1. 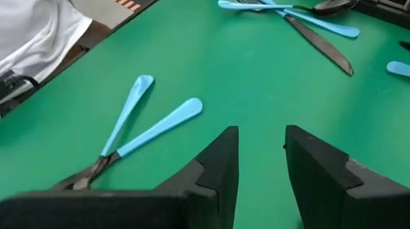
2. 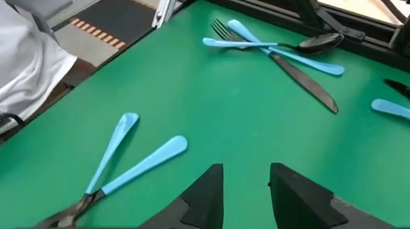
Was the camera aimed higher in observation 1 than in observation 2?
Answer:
no
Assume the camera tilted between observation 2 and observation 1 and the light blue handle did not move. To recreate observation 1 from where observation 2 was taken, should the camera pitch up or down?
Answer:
down
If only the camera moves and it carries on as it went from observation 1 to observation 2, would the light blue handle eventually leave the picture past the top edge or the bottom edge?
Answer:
the bottom edge
